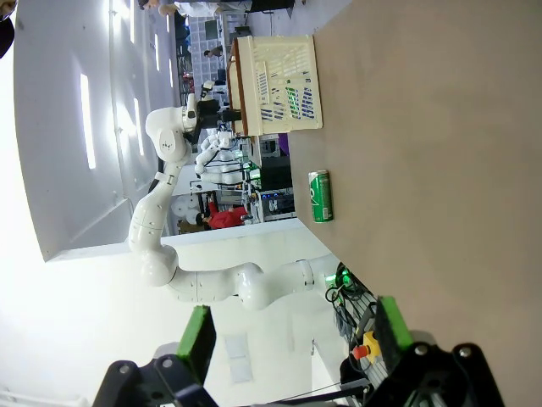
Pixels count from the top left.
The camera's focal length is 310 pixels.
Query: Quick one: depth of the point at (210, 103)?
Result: 35.8 in.
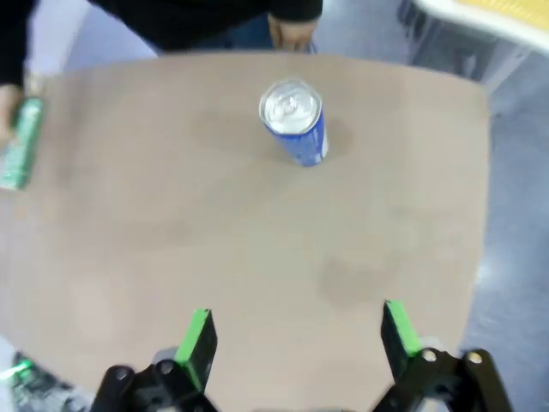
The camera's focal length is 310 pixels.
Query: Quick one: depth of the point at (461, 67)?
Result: 44.0 in.
